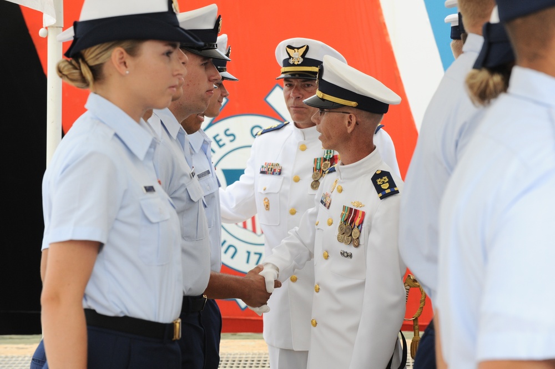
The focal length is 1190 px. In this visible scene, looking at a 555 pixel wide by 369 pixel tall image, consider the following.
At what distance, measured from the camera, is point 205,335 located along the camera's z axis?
167 inches

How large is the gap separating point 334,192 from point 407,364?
2.86 metres

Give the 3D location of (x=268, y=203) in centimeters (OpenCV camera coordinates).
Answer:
(-5, 10, 627)

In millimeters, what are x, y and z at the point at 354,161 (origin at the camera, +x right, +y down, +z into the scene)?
(305, -92, 4707)

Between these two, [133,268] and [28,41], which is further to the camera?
[28,41]

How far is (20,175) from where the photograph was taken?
25.0 ft

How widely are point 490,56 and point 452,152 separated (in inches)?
33.4

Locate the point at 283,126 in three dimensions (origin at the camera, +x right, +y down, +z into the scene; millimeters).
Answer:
(33, -328, 6746)

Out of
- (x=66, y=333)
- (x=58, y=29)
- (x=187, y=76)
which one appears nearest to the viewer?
(x=66, y=333)

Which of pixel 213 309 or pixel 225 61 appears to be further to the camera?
pixel 225 61

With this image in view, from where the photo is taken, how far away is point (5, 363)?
7.32 metres

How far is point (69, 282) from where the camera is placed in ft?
8.46

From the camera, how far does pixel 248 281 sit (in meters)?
4.79

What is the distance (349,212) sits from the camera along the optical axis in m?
4.51

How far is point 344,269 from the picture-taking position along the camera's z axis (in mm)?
4457

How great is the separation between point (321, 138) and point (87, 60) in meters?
1.92

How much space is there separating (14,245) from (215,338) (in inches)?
137

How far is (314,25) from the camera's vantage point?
24.6ft

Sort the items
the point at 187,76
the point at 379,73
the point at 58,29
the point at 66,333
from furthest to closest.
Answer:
the point at 379,73, the point at 58,29, the point at 187,76, the point at 66,333

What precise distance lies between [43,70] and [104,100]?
4.77 metres

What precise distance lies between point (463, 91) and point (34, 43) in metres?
5.19

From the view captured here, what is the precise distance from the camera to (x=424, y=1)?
289 inches

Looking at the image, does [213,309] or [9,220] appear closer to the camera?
[213,309]
